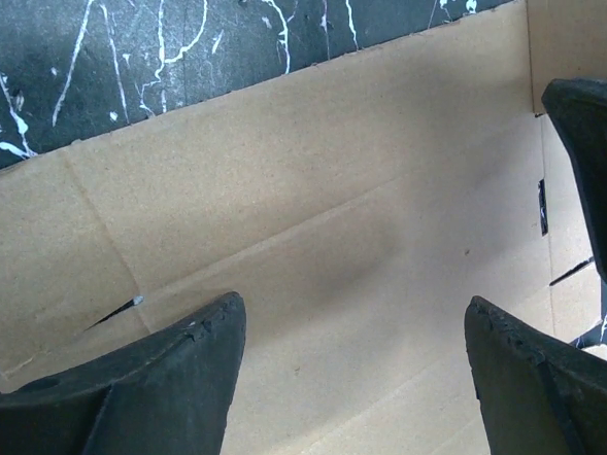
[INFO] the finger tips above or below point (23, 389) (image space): above
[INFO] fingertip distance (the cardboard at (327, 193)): 0.040 meters
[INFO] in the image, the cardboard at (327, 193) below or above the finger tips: above
